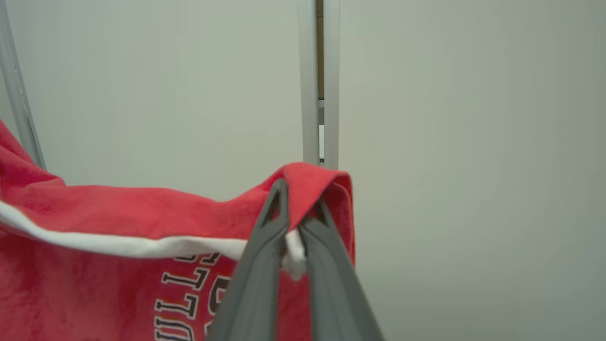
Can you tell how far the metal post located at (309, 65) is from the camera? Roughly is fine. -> Looks like 60 cm.
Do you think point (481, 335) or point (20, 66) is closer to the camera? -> Should be point (481, 335).
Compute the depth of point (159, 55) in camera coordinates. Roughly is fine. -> Depth: 68 cm.
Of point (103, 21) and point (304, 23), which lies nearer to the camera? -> That would be point (304, 23).
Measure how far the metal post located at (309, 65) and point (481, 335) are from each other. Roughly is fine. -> That's roughly 73 cm.
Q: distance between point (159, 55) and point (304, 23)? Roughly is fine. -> Approximately 40 cm.
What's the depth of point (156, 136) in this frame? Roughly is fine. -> About 75 cm from the camera.
